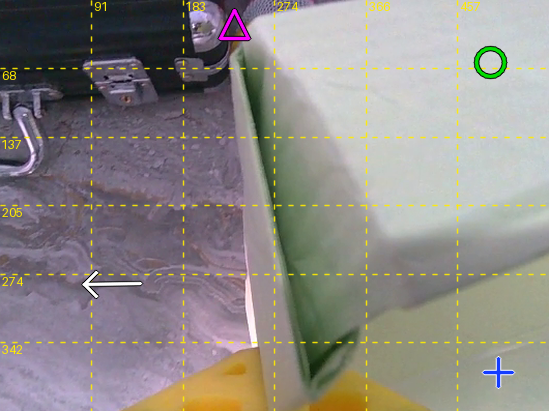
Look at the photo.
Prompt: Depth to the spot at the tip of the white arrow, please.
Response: 213 mm

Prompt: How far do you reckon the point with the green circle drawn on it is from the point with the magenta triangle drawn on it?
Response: 206 mm

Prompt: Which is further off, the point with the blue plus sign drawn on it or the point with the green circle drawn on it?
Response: the point with the blue plus sign drawn on it

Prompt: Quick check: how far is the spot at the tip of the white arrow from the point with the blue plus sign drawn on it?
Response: 195 mm

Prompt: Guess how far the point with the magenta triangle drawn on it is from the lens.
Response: 244 mm

